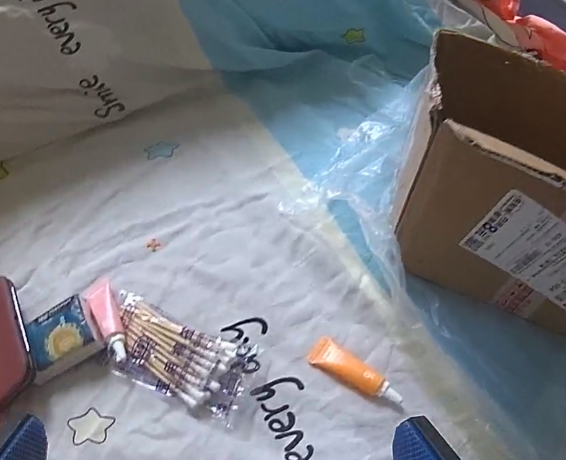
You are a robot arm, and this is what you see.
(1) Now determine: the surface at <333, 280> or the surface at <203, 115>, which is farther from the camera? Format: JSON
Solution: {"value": "surface at <203, 115>"}
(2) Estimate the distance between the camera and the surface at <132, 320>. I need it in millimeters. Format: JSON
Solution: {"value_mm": 297}
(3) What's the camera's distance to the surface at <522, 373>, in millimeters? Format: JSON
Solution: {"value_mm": 300}
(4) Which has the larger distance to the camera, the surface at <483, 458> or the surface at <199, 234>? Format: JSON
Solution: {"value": "surface at <199, 234>"}
